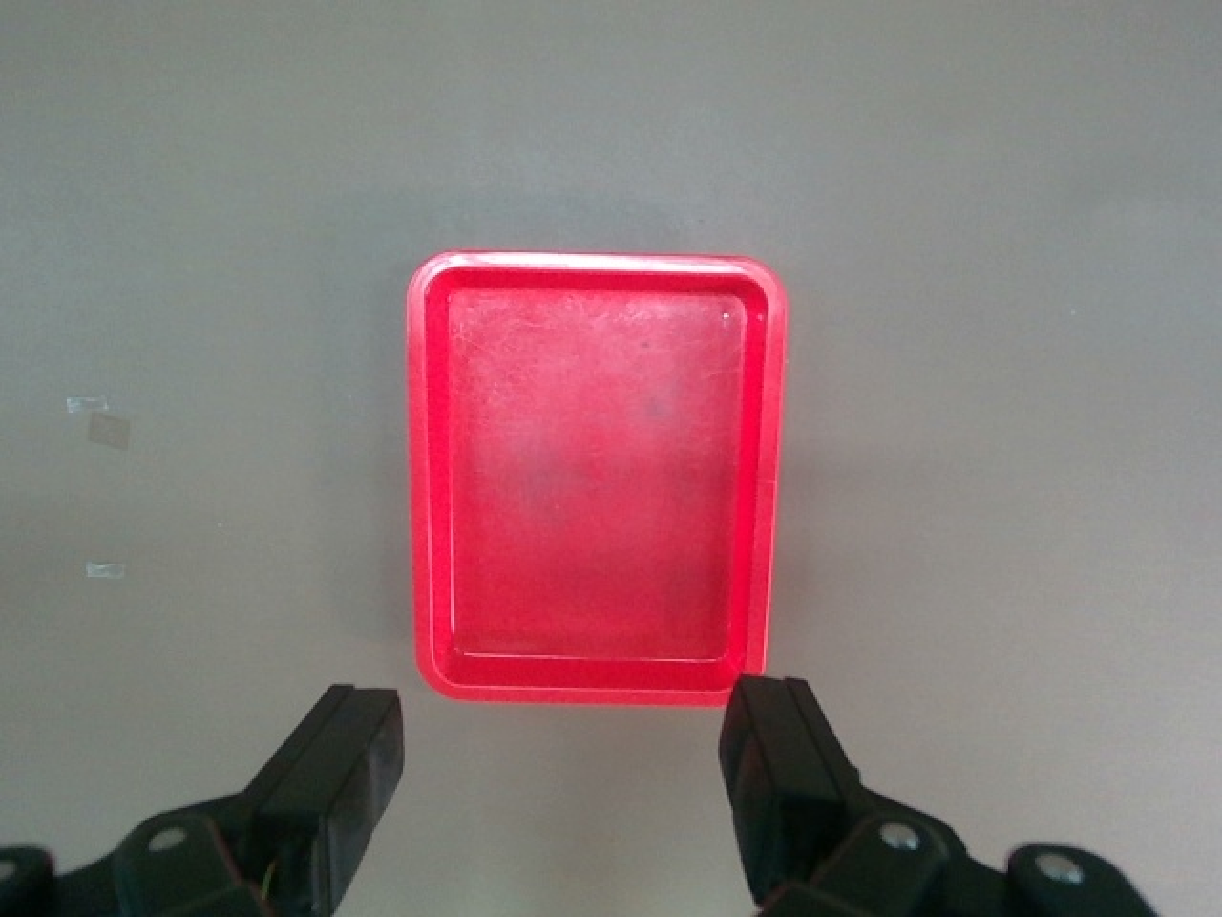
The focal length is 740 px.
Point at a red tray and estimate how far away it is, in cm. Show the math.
Pixel: (596, 392)
Edges: (588, 702), (597, 255)
Apparent size = sqrt((597 - 588)^2 + (702 - 255)^2) = 447 px
Real size: about 33.2 cm
Distance from the camera = focal length * real size / apparent size = 740 * 33.2 / 447 = 55.0 cm
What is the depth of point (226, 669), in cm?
59.4
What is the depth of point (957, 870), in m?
0.135
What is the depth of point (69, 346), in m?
0.549
